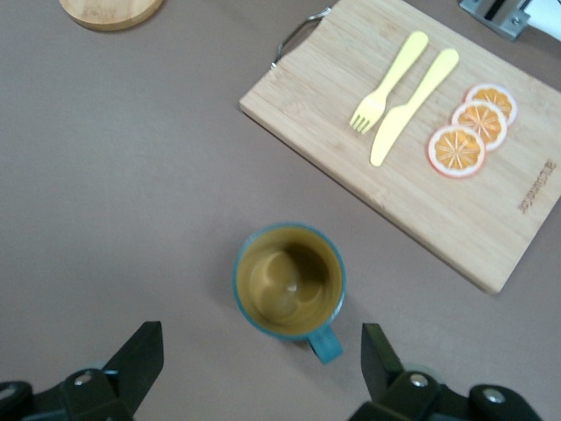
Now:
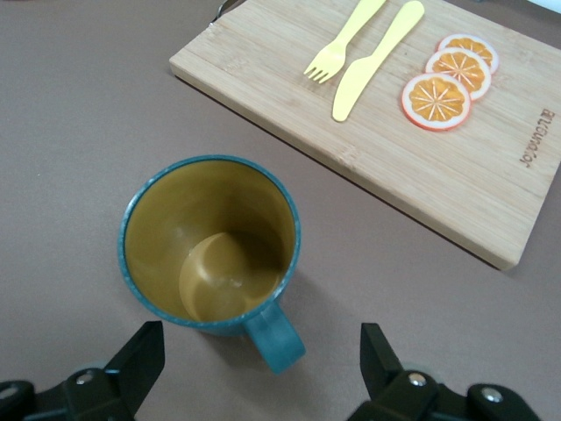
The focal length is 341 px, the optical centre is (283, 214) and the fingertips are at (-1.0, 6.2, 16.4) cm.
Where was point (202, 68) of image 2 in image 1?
[267, 111]
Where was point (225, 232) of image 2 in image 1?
[283, 251]
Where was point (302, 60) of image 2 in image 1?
[349, 106]
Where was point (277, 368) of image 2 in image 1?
[325, 361]
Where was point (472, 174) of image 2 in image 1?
[477, 217]
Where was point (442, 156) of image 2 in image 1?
[454, 200]
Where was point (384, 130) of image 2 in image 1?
[411, 174]
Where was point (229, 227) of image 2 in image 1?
[285, 248]
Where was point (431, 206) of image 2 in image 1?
[440, 242]
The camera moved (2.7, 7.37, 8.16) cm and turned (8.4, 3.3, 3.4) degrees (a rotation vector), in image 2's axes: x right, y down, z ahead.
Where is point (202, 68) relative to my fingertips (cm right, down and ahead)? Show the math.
Same point in image 1: (267, 111)
Lens distortion: small
Without the rotation = (267, 111) rotated by (-8.4, -3.3, -3.4) degrees = (244, 165)
Parallax in y = 165 - 68 = 97 px
Pixels from centre = 165 - 214 = -49 px
Depth = (focal length × move down - pixels from centre × move ahead) / parallax = (341 × 7.37 - (-49) × 8.16) / 97 = (2513.17 - (-399.84)) / 97 = 2913.01 / 97 = 30.0 cm
Right of the camera = (x - centre x) × depth / focal length = (202 - 283) × 30.0 / 341 = -7.1 cm
Down from the camera = (y - centre y) × depth / focal length = (68 - 214) × 30.0 / 341 = -12.8 cm
Offset = (right, down, depth) - fingertips = (-7.1, -12.8, 30.0) - (-1.0, 6.2, 16.4) = (-6.1, -19.0, 13.6) cm
Would the fingertips close on that exact spot? no
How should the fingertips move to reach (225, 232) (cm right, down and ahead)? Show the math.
Same point in image 1: (283, 251)
Lens distortion: small
Without the rotation = (283, 251) rotated by (-8.4, -3.3, -3.4) degrees = (267, 303)
Parallax in y = 303 - 232 = 71 px
Pixels from centre = 303 - 214 = 89 px
Depth = (focal length × move down - pixels from centre × move ahead) / parallax = (341 × 7.37 - 89 × 8.16) / 71 = (2513.17 - 726.24) / 71 = 1786.93 / 71 = 25.2 cm
Right of the camera = (x - centre x) × depth / focal length = (225 - 283) × 25.2 / 341 = -4.3 cm
Down from the camera = (y - centre y) × depth / focal length = (232 - 214) × 25.2 / 341 = 1.3 cm
Offset = (right, down, depth) - fingertips = (-4.3, 1.3, 25.2) - (-1.0, 6.2, 16.4) = (-3.3, -4.9, 8.8) cm
Would the fingertips close on that exact spot? no
